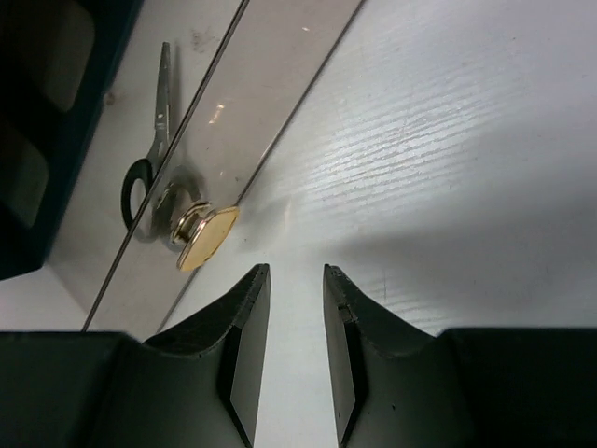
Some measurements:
Operator: Measured from the camera, what are the coordinates of the shiny gold knob along x right, y down, z forward? Please use mm.
Robot: [-40, 2, 160]
Operator: Where would the scissors be in the camera's coordinate system (x right, y down, z forward)? Give x, y, z in mm.
Robot: [-94, -32, 227]
